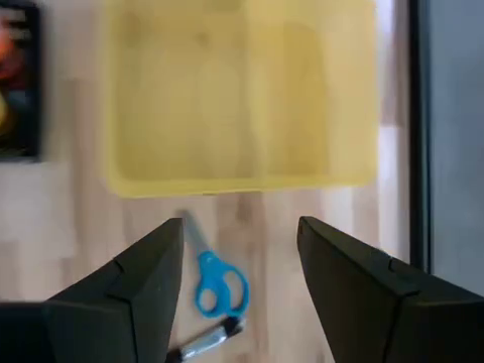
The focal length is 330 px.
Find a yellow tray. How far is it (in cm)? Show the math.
Pixel: (242, 102)
Edge pixels: (105, 98), (377, 98)
Size in pixels = 377 − 105 = 272 px
Real size ≈ 26.3 cm
Depth = focal length × real size / size in pixels = 330 × 26.3 / 272 = 31.9 cm
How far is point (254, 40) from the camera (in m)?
0.343
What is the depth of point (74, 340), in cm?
3.8
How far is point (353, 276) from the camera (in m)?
0.073
